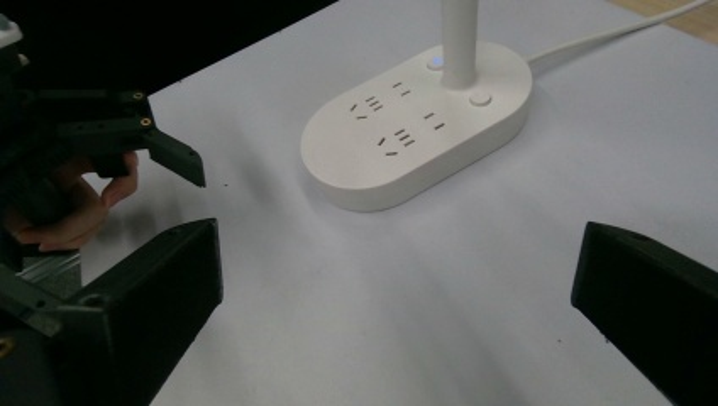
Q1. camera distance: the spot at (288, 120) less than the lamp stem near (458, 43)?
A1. Nope.

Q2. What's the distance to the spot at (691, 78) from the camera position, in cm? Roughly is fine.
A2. 26 cm.

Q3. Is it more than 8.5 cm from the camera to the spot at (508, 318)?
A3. Yep.

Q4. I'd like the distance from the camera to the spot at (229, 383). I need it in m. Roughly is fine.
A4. Depth: 0.22 m.

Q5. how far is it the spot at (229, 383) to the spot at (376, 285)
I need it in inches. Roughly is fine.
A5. 4 in or so.

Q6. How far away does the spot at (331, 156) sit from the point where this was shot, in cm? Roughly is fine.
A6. 26 cm.

